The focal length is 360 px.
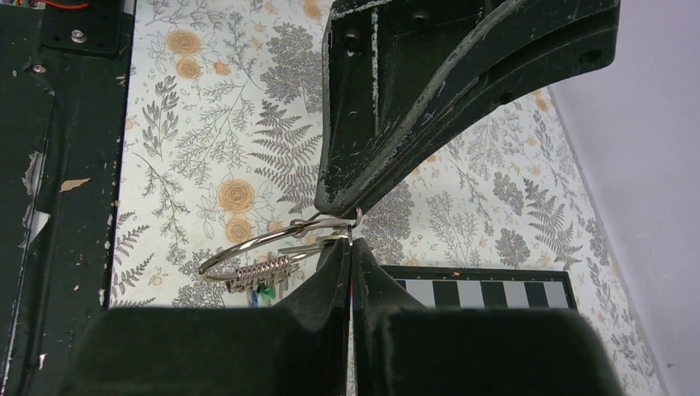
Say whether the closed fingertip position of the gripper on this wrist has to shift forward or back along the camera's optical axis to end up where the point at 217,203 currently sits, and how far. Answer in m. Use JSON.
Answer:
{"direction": "forward", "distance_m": 0.239}

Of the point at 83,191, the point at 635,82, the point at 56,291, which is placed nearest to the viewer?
the point at 56,291

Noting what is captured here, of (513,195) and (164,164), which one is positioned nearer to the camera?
(164,164)

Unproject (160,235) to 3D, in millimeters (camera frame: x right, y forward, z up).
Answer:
(-194, 357, -34)

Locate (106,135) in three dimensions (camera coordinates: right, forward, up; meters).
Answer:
(-0.259, 0.372, 0.070)

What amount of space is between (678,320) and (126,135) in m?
0.792

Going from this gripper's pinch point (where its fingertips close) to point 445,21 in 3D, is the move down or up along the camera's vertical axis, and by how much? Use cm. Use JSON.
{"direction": "up", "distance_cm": 8.6}

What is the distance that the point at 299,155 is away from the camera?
44.6 cm

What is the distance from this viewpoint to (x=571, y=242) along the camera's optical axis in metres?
0.565

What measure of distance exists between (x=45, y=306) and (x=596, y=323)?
0.667 meters

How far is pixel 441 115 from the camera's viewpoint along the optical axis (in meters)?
0.131

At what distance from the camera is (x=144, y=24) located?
1.426 ft

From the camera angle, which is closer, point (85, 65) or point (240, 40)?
point (85, 65)

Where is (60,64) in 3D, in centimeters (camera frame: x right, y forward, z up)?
(-31.4, 37.8, 14.7)

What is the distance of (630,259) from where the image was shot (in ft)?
1.954

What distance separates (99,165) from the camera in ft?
1.177

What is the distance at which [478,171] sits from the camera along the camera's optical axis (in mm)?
548

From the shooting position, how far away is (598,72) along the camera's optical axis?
2.107 feet

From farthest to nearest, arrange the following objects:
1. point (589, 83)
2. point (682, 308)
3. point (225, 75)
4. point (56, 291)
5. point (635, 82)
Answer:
point (589, 83) → point (635, 82) → point (682, 308) → point (225, 75) → point (56, 291)

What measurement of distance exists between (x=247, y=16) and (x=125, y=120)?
0.226 meters

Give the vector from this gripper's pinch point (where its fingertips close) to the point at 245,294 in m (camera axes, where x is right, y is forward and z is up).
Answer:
(-0.110, 0.217, -0.077)

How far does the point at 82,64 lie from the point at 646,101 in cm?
79.4

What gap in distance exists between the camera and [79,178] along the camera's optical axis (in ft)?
1.140

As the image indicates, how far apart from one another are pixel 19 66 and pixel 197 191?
21.7cm

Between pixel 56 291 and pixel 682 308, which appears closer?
pixel 56 291

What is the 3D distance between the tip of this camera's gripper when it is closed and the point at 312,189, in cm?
29.2

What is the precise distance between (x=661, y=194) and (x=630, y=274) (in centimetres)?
14.0
